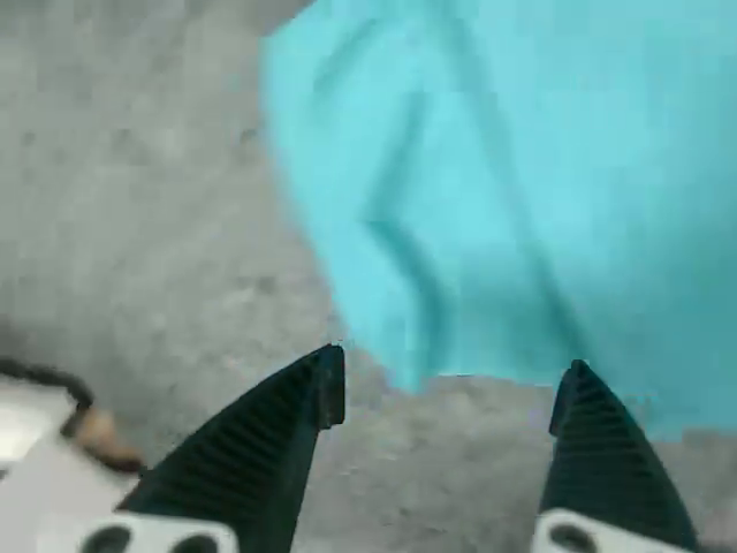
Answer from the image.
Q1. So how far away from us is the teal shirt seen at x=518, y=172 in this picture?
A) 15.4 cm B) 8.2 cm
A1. A)

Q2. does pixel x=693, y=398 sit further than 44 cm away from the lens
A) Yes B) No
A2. B)

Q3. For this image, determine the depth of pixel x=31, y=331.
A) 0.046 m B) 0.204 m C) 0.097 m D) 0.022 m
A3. B)

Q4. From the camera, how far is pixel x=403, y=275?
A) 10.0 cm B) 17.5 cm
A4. B)

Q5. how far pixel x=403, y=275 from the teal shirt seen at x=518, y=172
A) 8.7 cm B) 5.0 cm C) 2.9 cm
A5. B)

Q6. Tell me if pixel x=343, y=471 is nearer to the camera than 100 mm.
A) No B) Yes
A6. A)

